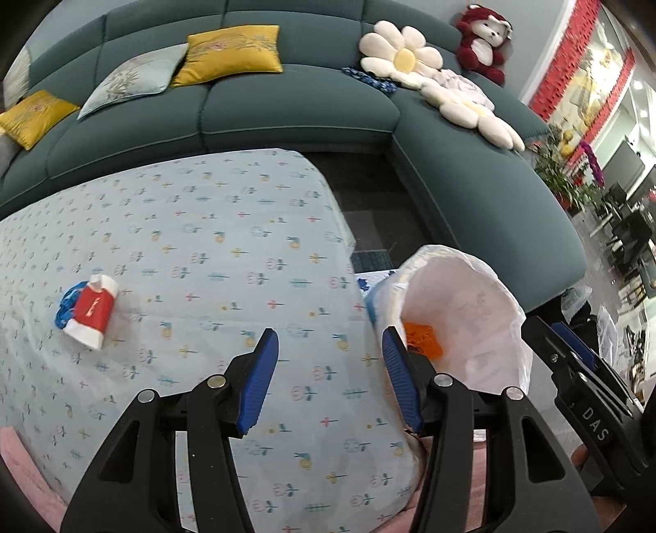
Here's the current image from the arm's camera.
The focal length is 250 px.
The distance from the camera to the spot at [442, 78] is 1.000 meters.
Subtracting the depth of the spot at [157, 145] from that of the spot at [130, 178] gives -0.270 meters.
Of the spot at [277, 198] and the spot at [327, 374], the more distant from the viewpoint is the spot at [277, 198].
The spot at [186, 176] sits 0.351 meters from the camera.
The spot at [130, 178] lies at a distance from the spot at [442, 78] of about 1.480 meters.
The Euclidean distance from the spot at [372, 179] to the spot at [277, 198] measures 0.867 meters.
